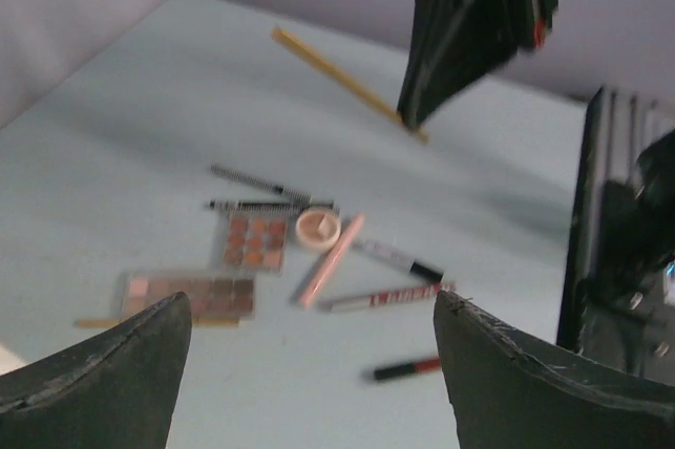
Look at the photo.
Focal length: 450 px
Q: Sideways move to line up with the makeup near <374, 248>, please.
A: 66mm right to line up with the makeup near <374, 248>.
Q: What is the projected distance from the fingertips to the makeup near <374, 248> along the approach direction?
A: Still 235mm.
